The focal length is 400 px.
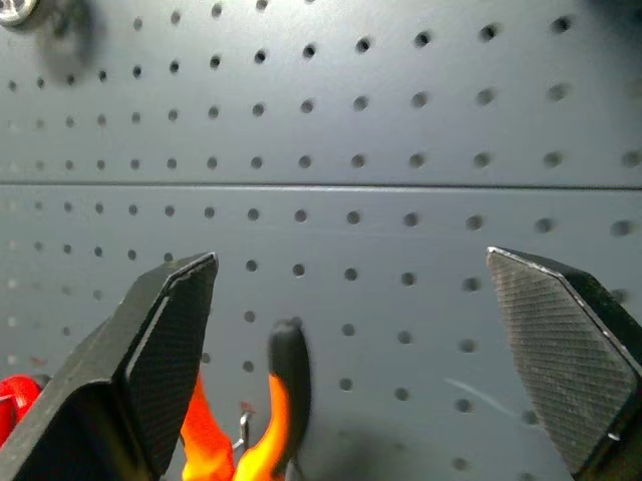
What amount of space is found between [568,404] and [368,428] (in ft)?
0.374

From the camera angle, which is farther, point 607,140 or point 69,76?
point 69,76

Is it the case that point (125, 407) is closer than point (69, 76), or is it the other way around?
point (125, 407)

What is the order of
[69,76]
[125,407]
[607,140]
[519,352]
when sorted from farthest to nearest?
[69,76], [607,140], [519,352], [125,407]

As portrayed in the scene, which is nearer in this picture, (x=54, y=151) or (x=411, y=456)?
(x=411, y=456)

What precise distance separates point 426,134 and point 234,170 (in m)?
0.090

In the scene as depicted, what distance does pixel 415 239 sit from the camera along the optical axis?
0.535 ft

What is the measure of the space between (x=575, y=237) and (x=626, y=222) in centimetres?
1.7

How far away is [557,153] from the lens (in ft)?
0.477

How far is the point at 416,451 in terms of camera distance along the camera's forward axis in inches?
6.52

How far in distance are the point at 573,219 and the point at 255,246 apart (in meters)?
0.131

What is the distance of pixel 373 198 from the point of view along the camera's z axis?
0.553ft

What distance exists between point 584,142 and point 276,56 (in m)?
0.132

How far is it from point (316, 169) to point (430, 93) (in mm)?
57

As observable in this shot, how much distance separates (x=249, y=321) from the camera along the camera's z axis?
0.190m

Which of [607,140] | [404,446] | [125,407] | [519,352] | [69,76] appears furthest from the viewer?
[69,76]

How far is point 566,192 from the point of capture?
14.5 centimetres

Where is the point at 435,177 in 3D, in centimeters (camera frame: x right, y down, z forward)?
(4.8, -2.6, 16.0)

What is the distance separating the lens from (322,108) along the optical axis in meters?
0.175

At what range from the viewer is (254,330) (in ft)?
0.619

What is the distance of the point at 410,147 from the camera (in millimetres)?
163

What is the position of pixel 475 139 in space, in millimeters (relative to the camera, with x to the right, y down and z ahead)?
(63, -40, 154)

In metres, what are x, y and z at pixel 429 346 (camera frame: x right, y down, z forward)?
(0.047, 0.043, 0.162)
